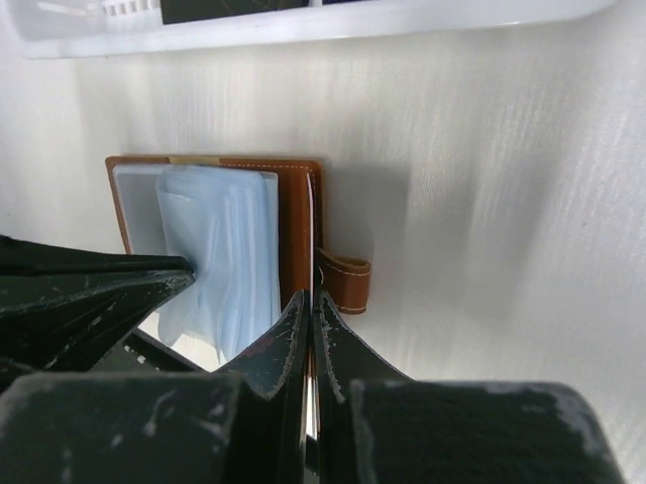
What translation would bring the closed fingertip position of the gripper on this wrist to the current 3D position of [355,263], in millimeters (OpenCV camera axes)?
(18, -12, 19)

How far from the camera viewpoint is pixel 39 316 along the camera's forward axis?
173mm

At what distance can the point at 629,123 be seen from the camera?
10.6 cm

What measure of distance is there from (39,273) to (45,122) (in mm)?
176

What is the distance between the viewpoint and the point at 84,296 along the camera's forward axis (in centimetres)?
17.6

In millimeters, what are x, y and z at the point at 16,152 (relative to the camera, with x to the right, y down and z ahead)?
(-260, -79, 331)

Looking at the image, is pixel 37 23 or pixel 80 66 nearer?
pixel 37 23

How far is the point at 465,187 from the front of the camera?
134 millimetres

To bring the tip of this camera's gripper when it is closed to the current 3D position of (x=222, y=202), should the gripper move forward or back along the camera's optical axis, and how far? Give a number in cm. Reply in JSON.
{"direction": "forward", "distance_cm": 3.7}

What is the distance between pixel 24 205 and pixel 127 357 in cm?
17.3

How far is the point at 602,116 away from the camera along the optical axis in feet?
0.355

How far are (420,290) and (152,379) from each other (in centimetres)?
13.2

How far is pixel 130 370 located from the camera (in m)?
0.316

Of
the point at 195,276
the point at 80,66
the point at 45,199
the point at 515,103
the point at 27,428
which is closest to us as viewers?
the point at 27,428

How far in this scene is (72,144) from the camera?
0.276 meters

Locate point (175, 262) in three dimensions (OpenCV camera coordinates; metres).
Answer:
(-0.080, 0.009, 0.213)

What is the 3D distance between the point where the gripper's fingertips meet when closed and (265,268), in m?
0.041

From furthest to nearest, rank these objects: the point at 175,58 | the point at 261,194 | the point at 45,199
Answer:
1. the point at 45,199
2. the point at 175,58
3. the point at 261,194

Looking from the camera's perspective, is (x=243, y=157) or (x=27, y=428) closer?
(x=27, y=428)

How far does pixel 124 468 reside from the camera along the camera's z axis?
29 millimetres

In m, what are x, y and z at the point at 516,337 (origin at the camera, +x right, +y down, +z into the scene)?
(0.068, 0.032, 0.139)

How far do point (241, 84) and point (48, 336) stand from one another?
0.147 m

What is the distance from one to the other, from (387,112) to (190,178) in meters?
0.103

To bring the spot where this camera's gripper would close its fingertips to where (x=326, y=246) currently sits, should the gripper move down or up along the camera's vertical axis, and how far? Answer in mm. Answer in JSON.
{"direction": "up", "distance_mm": 20}

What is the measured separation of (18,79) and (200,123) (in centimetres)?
20.2

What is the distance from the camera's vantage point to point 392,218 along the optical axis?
15.3 centimetres

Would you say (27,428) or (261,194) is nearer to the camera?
(27,428)
